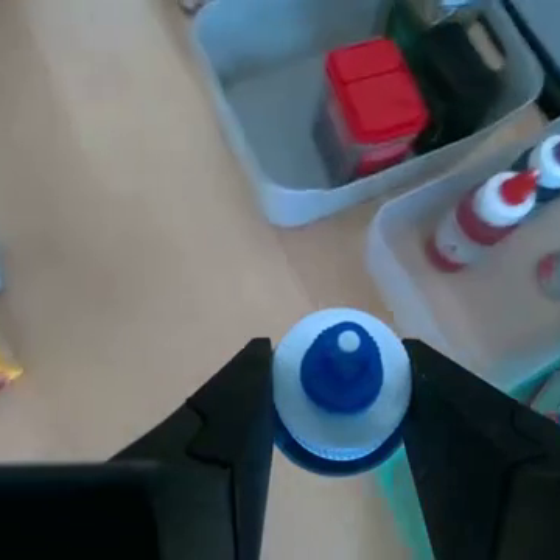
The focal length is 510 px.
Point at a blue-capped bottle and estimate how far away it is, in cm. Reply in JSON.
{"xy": [341, 357], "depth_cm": 8.9}
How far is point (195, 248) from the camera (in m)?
0.355
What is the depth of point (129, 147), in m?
0.370
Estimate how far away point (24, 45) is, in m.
0.385
